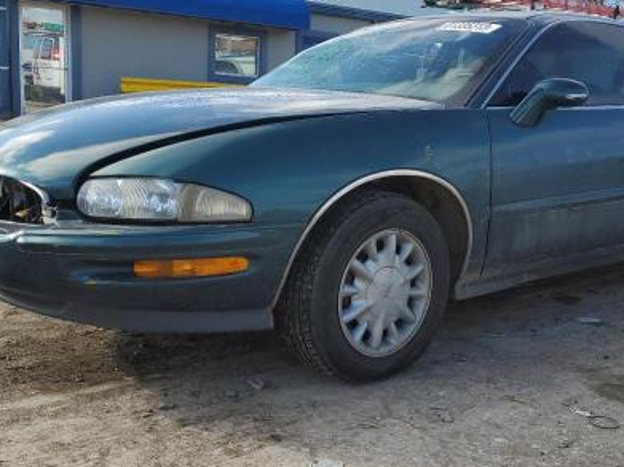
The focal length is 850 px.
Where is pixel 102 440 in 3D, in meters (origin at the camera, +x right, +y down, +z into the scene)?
(-0.71, 0.71, 2.90)

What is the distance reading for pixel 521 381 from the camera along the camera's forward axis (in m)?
3.58

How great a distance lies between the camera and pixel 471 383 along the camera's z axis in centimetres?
354

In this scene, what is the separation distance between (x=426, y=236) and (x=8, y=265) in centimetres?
160

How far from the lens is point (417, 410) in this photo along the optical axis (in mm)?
3230

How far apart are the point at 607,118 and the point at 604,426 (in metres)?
1.78

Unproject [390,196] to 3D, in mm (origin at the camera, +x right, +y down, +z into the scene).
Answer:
(311, -145, 3362)

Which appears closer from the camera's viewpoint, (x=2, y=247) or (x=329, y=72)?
(x=2, y=247)

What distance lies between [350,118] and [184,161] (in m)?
0.72

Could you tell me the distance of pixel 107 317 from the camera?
9.86ft

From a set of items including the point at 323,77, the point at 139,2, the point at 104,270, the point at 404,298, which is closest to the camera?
the point at 104,270

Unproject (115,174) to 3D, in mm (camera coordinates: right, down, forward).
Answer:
(-679, -203, 2988)

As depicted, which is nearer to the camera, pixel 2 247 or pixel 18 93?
pixel 2 247

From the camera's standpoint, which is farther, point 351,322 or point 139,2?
point 139,2

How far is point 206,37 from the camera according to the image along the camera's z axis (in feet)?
65.1

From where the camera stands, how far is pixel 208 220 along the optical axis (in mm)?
2975

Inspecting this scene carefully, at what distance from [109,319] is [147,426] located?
41cm

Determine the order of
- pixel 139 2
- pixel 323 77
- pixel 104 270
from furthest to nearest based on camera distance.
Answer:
pixel 139 2 > pixel 323 77 > pixel 104 270

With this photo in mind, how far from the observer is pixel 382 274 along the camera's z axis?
3.38 meters

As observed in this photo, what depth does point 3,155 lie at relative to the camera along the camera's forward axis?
336 cm

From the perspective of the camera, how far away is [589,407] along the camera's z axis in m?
3.32

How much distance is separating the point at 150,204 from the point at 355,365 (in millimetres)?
1034

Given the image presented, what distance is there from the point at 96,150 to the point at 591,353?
8.09 feet
